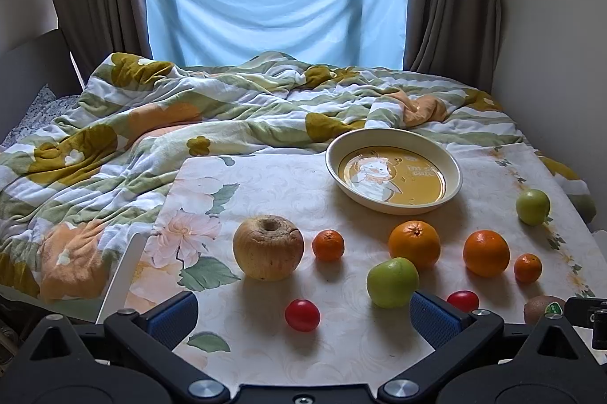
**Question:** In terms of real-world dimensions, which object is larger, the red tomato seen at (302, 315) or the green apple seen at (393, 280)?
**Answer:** the green apple

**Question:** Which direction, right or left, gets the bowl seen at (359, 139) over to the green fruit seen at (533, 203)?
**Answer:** right

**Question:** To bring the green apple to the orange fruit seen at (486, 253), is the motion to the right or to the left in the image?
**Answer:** right

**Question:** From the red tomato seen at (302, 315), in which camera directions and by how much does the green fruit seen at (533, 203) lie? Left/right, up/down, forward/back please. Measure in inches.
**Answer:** 12.6 in to the right, then 4.3 in up, then 3.4 in forward

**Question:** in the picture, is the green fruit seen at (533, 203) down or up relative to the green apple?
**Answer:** up

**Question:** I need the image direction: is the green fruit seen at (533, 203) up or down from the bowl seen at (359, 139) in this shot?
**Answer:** down

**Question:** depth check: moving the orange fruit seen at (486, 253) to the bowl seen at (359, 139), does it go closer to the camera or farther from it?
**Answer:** farther

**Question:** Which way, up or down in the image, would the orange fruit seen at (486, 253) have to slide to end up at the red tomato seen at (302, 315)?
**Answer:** down

